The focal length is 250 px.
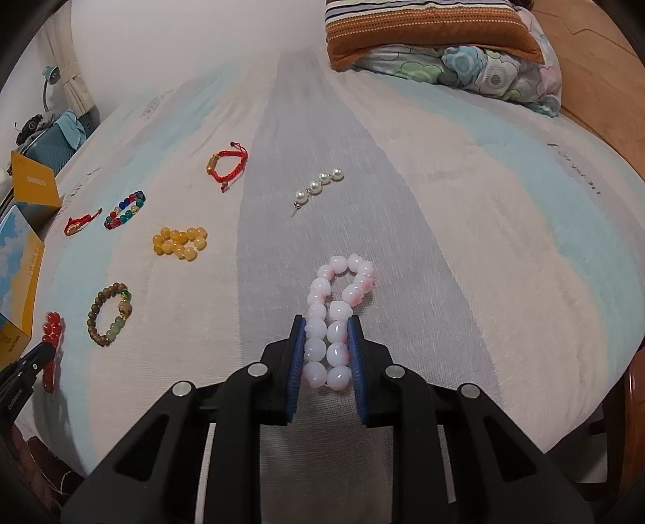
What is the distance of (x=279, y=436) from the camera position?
0.105 metres

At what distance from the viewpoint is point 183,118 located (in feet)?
1.553

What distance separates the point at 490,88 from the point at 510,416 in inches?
29.85

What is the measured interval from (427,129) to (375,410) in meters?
0.349

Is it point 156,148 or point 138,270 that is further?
point 156,148

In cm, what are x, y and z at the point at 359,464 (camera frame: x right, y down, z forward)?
(1.5, 10.2, 9.4)

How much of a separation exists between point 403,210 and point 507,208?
111 millimetres

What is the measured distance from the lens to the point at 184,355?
0.433 ft

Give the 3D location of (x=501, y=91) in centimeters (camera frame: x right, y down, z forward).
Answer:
(48.3, -48.3, 44.5)

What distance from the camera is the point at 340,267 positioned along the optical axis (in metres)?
0.158

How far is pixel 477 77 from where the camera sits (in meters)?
0.442

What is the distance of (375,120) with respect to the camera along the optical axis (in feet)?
1.034

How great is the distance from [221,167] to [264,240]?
14.0 cm

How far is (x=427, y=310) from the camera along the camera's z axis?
14.2cm

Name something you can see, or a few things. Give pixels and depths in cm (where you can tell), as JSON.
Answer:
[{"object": "striped bed sheet", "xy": [463, 225], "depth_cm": 18.0}, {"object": "pearl pin", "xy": [318, 187], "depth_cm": 21.1}, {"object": "pink-white bead bracelet", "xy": [343, 290]}]

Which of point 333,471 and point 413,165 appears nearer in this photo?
point 333,471

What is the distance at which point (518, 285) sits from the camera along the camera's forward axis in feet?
0.470

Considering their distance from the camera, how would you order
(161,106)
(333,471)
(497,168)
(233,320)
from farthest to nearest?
1. (161,106)
2. (497,168)
3. (233,320)
4. (333,471)
